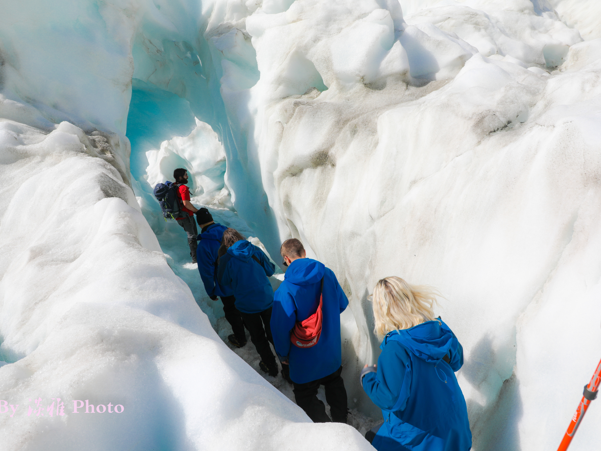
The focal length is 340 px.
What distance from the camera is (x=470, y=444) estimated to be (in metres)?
1.45

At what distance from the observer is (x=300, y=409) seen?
1304mm

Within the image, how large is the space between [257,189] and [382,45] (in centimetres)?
239

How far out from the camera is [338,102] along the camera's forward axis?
3339mm

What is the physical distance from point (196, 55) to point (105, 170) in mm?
4186

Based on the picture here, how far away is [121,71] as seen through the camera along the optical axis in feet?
14.1

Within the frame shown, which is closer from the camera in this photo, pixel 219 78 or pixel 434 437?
pixel 434 437

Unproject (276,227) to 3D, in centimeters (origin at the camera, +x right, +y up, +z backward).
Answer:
(-32, -3, -452)

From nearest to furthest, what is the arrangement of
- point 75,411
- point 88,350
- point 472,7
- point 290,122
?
1. point 75,411
2. point 88,350
3. point 290,122
4. point 472,7

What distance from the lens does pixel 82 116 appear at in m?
3.89

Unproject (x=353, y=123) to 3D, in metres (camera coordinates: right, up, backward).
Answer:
(0.46, 0.89, -2.96)

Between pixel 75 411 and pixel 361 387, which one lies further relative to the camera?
pixel 361 387

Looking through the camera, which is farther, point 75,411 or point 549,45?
point 549,45

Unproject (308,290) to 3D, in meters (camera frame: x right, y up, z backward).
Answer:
(0.05, -0.39, -2.03)

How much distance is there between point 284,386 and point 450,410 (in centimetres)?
180

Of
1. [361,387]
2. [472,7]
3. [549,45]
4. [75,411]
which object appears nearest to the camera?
[75,411]

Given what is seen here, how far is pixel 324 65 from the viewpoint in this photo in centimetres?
354

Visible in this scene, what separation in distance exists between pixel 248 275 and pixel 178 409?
1514 millimetres

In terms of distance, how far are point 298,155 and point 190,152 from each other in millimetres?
7786

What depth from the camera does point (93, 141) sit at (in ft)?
11.8

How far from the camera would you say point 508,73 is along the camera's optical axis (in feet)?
8.69

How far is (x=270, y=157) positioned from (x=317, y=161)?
783 millimetres

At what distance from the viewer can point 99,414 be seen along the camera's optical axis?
1062 millimetres
